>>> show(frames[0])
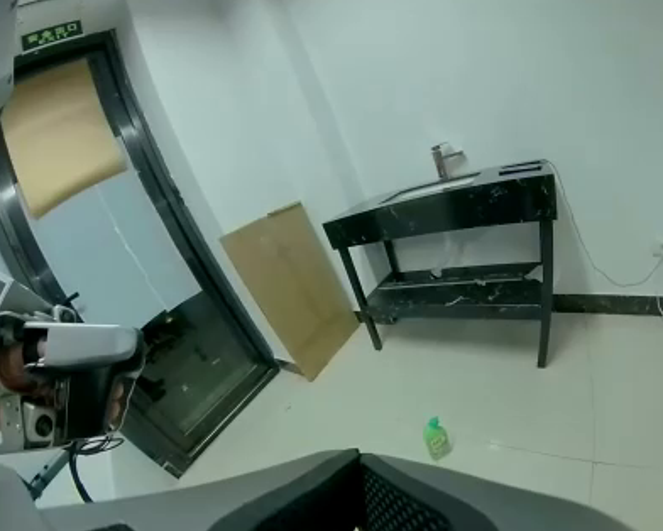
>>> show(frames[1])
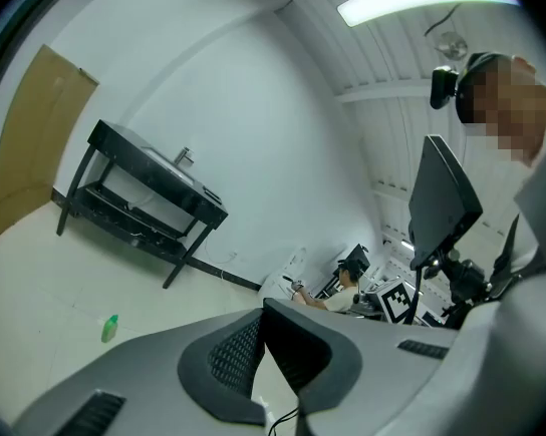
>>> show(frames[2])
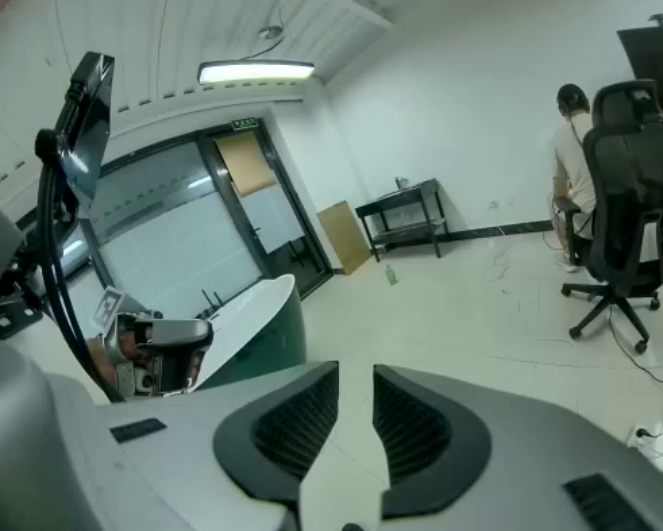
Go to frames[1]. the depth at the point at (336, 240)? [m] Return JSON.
{"value_m": 2.62}
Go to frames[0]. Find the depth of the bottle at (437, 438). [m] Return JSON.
{"value_m": 0.69}
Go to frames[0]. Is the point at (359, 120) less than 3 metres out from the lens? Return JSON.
{"value": true}
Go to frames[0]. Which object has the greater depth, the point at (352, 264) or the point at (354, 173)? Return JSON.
{"value": "point at (354, 173)"}
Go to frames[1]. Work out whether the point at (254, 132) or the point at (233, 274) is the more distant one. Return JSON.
{"value": "point at (233, 274)"}
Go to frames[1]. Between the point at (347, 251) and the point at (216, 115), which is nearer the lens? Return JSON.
{"value": "point at (216, 115)"}
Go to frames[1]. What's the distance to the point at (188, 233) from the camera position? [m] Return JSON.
{"value_m": 1.35}
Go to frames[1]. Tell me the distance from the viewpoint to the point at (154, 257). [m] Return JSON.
{"value_m": 1.19}
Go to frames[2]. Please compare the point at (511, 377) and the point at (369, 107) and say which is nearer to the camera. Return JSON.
{"value": "point at (511, 377)"}
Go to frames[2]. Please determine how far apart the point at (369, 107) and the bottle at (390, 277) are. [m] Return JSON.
{"value_m": 2.13}
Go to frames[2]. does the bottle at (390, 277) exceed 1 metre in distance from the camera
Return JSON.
{"value": true}
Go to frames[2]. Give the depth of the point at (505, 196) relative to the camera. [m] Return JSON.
{"value_m": 1.62}
